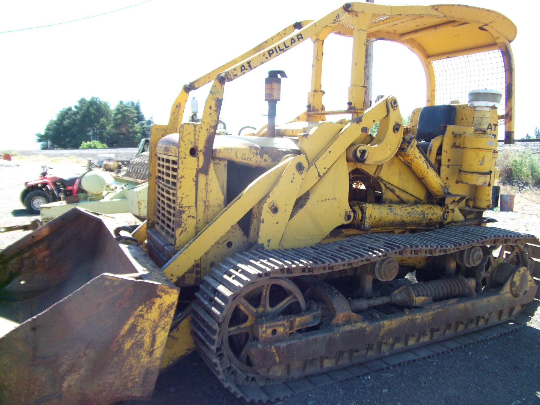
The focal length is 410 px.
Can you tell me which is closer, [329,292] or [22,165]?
[329,292]

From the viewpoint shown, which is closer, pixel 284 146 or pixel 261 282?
pixel 261 282

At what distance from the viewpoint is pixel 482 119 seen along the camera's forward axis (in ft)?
14.4

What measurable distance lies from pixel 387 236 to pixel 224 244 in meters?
1.57

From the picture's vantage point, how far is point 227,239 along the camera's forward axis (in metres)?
3.38

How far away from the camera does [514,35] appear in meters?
4.54

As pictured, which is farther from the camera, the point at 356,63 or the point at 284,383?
the point at 356,63

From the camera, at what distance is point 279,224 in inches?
131

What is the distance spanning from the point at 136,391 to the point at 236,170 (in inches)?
77.7

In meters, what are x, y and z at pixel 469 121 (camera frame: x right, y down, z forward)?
(2.37, -0.96, 4.81)

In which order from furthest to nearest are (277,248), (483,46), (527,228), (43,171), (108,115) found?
1. (108,115)
2. (43,171)
3. (527,228)
4. (483,46)
5. (277,248)

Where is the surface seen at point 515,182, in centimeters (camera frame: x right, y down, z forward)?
(836, -69, 1377)

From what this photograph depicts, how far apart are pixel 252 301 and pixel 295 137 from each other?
6.04ft

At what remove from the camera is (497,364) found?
380 cm

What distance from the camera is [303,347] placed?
306cm

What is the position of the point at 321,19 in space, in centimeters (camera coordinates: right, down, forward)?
(46, -163, 361)

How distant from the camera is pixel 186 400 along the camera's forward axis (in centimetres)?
302

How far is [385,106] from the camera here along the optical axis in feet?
12.5

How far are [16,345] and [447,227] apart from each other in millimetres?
4100

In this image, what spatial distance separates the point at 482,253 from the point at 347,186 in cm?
180

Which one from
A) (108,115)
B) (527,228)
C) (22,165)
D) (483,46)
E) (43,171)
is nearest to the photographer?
(483,46)

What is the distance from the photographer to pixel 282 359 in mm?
2994

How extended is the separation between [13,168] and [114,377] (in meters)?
25.4
